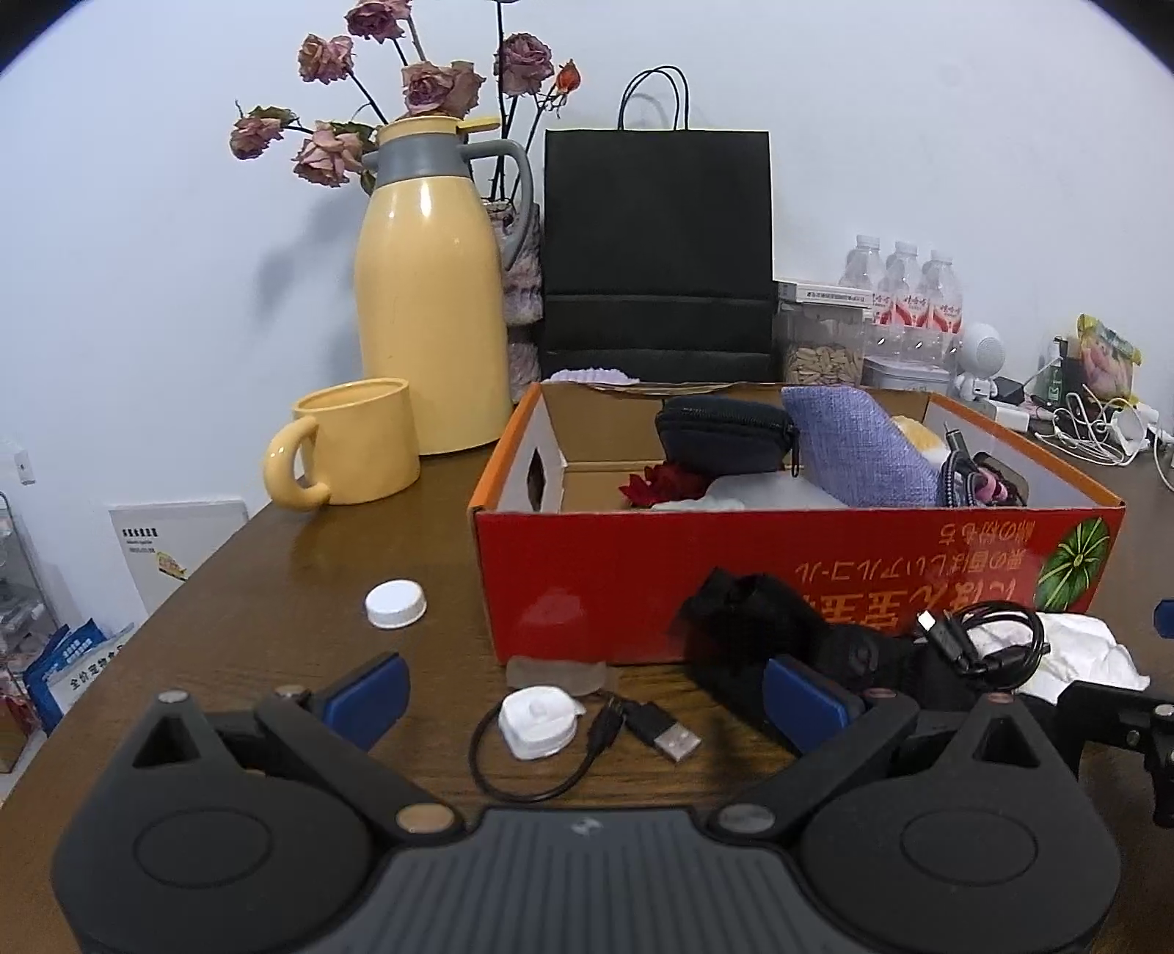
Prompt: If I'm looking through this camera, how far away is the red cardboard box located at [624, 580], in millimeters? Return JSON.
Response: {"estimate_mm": 197}

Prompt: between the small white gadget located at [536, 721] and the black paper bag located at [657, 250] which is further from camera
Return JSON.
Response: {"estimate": "black paper bag"}

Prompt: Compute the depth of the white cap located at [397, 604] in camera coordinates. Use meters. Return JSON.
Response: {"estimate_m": 0.250}

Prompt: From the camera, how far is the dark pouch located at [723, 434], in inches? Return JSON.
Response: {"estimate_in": 10.0}

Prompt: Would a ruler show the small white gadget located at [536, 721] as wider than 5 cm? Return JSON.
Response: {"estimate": false}

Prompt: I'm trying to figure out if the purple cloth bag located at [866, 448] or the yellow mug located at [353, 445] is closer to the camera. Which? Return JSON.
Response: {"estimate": "purple cloth bag"}

